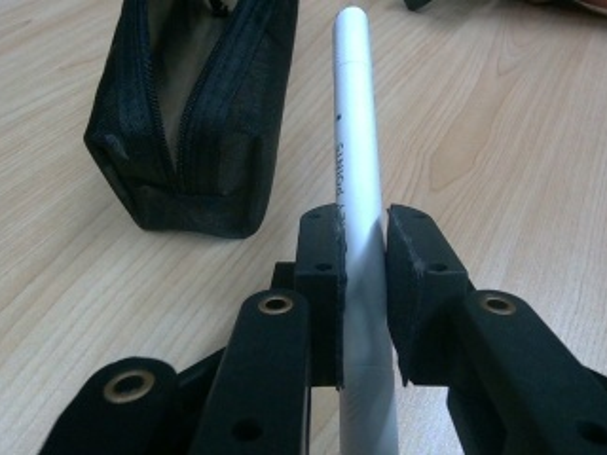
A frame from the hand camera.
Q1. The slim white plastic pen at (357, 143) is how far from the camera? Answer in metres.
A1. 0.116m

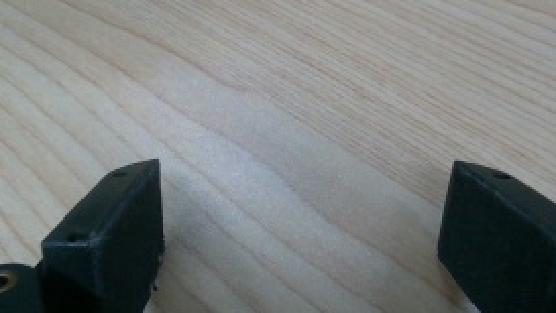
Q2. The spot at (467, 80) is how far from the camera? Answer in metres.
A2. 0.134m

